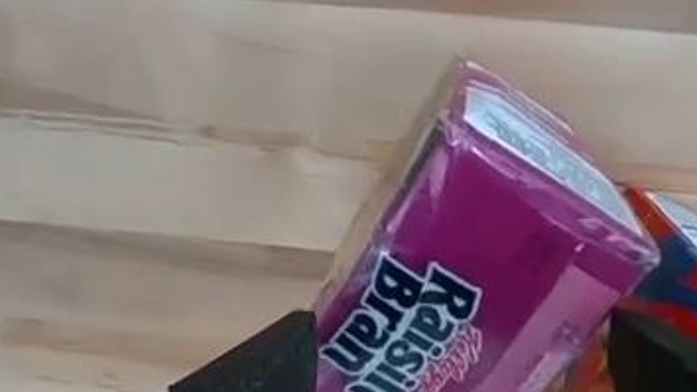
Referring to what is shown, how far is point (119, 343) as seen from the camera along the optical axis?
0.272m

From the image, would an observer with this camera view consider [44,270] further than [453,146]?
Yes

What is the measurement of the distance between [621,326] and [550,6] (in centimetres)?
13.6

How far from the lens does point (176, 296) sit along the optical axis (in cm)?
26.0

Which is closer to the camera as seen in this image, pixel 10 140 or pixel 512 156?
pixel 512 156

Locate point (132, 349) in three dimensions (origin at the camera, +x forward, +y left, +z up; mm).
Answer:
(272, 90, -65)

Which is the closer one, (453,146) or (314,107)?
(453,146)

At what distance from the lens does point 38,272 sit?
267 mm

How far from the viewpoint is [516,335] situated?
0.363ft

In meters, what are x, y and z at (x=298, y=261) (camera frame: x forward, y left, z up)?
(0.246, 0.019, -0.025)

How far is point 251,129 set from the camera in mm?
232

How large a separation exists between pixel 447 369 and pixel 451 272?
0.019m

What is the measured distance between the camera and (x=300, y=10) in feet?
0.709

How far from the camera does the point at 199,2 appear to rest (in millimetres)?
221

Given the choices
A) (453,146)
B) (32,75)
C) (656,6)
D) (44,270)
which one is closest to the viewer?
(453,146)

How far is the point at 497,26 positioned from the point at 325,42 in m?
0.057

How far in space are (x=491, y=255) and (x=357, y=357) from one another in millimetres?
31

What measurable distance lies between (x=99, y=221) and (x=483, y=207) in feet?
0.626

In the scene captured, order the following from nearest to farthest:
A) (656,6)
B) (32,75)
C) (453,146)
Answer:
(453,146)
(656,6)
(32,75)

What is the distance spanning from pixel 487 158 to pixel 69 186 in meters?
0.196

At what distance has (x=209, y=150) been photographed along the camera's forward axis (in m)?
0.237

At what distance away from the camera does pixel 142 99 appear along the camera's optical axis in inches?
9.26

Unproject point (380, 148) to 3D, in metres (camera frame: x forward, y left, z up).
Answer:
(0.226, -0.012, 0.017)
